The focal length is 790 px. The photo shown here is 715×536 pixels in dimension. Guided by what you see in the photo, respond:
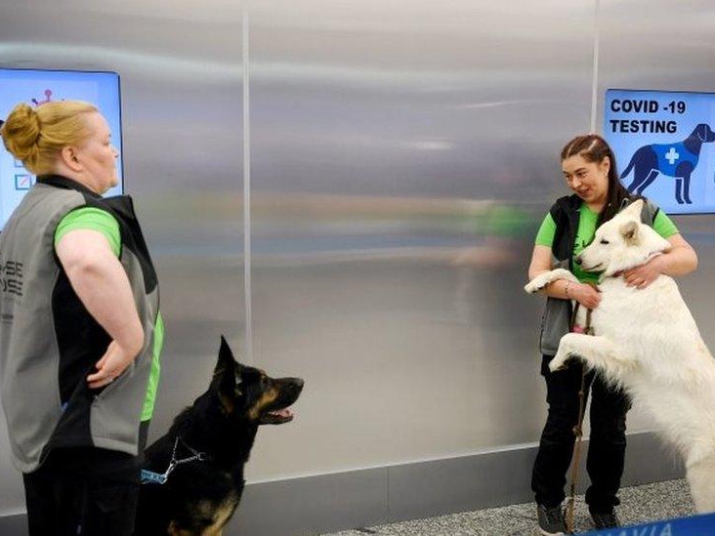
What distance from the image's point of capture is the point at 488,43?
11.0 ft

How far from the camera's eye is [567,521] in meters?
3.35

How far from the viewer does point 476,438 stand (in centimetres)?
361

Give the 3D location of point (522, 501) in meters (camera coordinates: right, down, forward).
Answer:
(0.77, 1.09, 3.68)

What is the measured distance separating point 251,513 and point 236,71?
5.79 feet

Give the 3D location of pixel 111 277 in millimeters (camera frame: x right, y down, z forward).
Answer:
(-538, 21, 1736)

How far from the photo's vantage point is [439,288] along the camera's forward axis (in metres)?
3.43

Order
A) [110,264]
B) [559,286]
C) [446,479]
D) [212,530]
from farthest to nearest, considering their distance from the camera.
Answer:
[446,479], [559,286], [212,530], [110,264]

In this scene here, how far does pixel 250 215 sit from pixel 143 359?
1.28 m

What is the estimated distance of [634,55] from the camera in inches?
142

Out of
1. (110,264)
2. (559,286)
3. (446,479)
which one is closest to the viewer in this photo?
(110,264)

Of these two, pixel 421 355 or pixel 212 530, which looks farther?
pixel 421 355

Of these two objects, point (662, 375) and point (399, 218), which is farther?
point (399, 218)

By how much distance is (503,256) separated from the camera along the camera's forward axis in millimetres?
3526

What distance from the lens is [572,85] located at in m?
3.52

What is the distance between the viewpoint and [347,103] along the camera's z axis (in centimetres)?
317

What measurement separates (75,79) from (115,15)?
0.27 m

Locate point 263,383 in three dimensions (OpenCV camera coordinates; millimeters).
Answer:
(-306, 375, 2568)

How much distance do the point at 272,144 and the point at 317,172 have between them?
0.72 feet

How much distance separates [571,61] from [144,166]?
1.91 m

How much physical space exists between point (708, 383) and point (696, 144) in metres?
1.60

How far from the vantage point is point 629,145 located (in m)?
3.71

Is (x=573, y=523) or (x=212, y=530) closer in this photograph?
(x=212, y=530)
